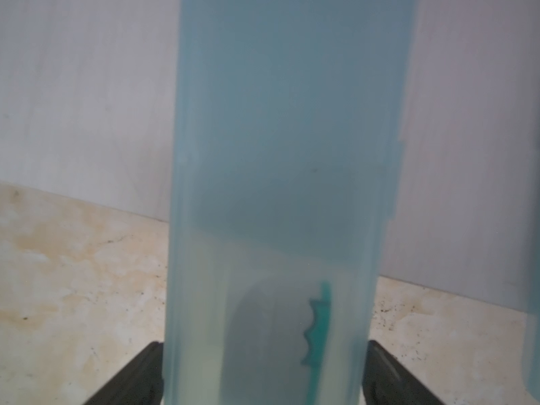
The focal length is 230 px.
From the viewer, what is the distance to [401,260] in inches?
3.87

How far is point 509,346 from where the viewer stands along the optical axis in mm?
167

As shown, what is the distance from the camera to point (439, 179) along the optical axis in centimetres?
9.9

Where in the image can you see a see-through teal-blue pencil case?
[275, 140]

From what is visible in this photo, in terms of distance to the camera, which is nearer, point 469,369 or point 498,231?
point 498,231

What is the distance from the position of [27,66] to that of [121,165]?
0.169 ft

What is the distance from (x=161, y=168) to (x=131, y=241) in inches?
3.51

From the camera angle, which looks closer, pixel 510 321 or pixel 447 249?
pixel 447 249

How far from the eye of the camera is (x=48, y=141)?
9.1 centimetres

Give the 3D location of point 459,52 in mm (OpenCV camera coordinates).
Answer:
(79, -58, 99)

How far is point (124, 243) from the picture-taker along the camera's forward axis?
0.155 meters

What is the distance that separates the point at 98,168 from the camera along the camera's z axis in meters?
0.092

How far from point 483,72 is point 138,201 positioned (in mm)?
152

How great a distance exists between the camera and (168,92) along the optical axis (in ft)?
0.308

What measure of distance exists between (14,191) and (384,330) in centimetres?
27.6

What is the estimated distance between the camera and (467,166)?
0.326 feet

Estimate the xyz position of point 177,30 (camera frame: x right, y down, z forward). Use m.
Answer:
(-0.038, -0.065, 0.094)

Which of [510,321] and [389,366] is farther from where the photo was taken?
[510,321]
